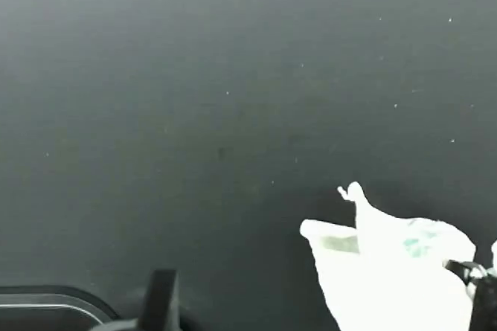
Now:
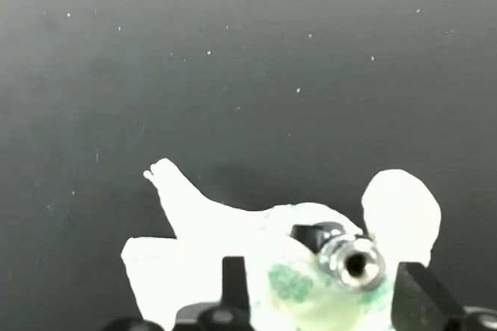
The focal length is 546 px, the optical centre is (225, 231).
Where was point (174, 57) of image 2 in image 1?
[370, 103]
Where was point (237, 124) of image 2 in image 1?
[402, 155]
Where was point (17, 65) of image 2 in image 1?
[257, 90]
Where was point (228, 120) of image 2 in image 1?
[396, 152]
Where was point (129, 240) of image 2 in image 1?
[306, 220]
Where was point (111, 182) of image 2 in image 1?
[301, 178]
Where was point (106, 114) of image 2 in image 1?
[310, 133]
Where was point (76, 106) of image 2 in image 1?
[290, 124]
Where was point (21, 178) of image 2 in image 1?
[238, 165]
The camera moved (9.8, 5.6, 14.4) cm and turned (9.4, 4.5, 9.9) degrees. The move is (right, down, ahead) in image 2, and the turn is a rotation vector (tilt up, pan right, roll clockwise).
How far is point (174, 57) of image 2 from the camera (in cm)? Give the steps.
In image 1: (370, 103)
Lens distortion: small
With the camera's turn undone = (370, 103) rotated by (-9.4, -4.5, -9.9) degrees = (306, 177)
Shift in x = 306 - 174 = 132 px
Pixels from centre = 306 - 225 = 81 px
Depth = (focal length * move right - pixels from centre * move ahead) / shift = (546 * 9.8 - 81 * 14.4) / 132 = (5350.8 - 1166.4) / 132 = 4184.4 / 132 = 31.7 cm
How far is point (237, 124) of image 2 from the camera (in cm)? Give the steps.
In image 1: (402, 155)
Lens distortion: small
With the camera's turn undone = (402, 155) rotated by (-9.4, -4.5, -9.9) degrees = (346, 221)
Shift in x = 346 - 237 = 109 px
Pixels from centre = 346 - 225 = 121 px
Depth = (focal length * move right - pixels from centre * move ahead) / shift = (546 * 9.8 - 121 * 14.4) / 109 = (5350.8 - 1742.4) / 109 = 3608.4 / 109 = 33.1 cm
